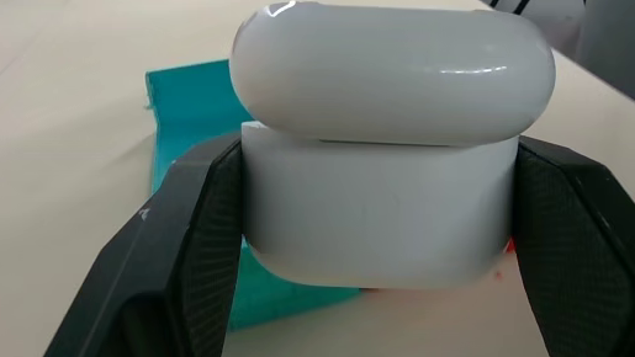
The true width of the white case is 5.0 centimeters.
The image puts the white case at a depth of 8.3 centimeters.
